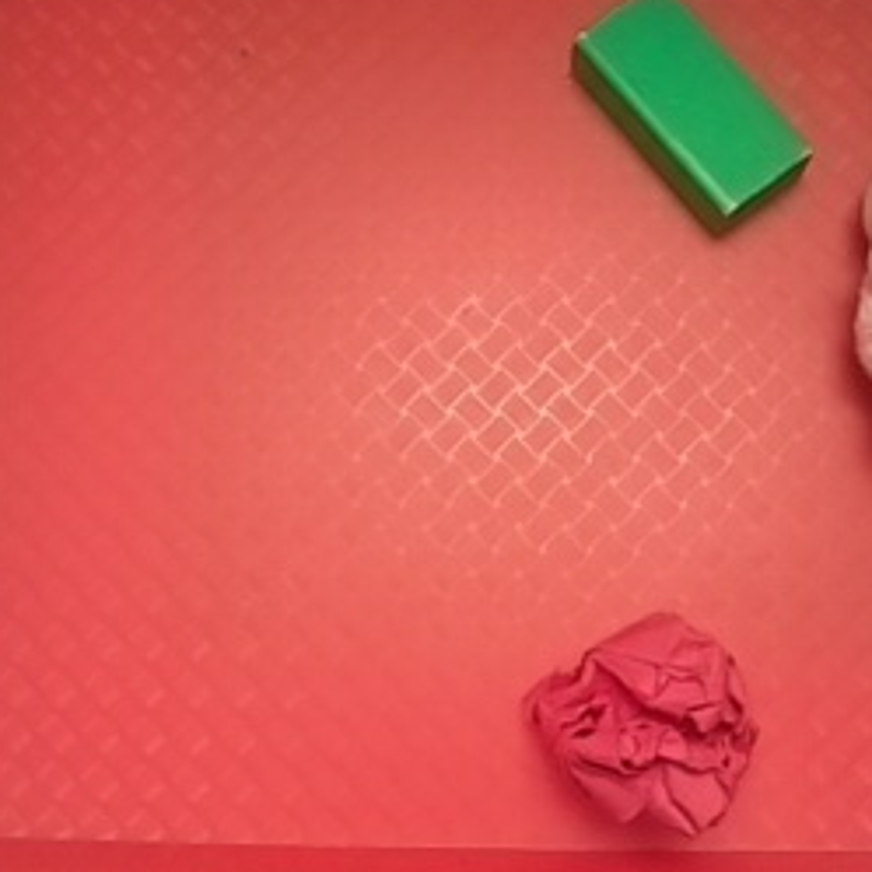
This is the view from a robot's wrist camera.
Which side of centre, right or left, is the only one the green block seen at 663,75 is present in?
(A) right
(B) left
A
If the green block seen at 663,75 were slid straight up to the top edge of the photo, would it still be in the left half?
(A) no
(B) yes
A
